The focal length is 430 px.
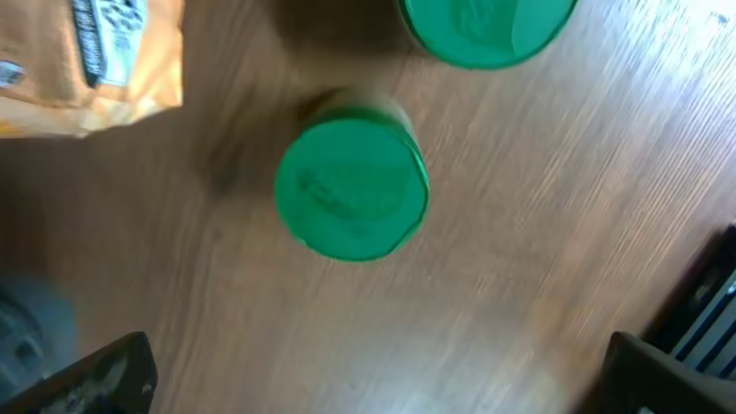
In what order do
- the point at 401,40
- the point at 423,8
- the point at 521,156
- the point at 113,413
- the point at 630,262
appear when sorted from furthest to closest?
the point at 630,262 > the point at 521,156 > the point at 401,40 > the point at 423,8 > the point at 113,413

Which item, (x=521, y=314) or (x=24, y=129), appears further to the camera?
(x=521, y=314)

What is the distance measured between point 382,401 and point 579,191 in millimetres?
218

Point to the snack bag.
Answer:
[76,39]

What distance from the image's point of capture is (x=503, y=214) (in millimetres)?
277

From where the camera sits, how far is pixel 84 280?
0.989 ft

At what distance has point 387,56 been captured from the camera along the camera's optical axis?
9.41 inches

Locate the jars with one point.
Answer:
(352, 188)

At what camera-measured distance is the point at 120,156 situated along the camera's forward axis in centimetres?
26.6

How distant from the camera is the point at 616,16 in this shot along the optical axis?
0.747 ft

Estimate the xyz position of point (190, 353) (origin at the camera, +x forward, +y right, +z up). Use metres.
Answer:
(0.325, -0.131, -0.108)

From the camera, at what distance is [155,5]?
0.21 m

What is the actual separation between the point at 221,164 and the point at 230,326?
12.3 centimetres

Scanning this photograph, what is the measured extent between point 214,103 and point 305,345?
7.16 inches

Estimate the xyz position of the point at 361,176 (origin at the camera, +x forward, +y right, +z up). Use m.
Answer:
(0.181, -0.003, 0.013)

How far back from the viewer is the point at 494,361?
32.7cm

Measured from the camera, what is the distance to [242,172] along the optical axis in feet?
0.88

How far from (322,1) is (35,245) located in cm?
24.6

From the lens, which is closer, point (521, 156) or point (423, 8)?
point (423, 8)
